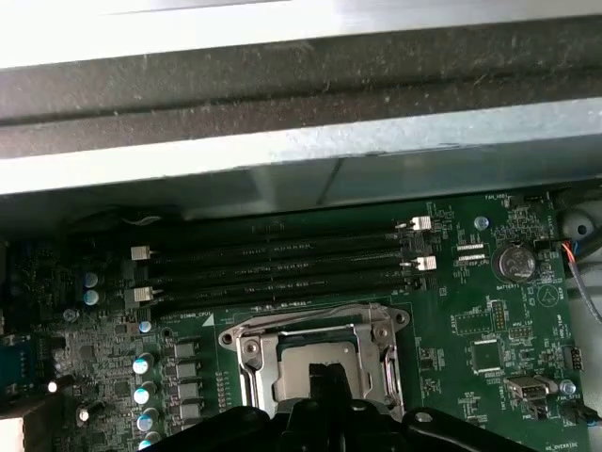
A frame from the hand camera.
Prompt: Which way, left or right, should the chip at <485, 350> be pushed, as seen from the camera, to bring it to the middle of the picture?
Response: Left.

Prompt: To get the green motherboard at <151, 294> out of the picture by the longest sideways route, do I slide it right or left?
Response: Right.

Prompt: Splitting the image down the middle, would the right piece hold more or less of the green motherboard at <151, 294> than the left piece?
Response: Less.

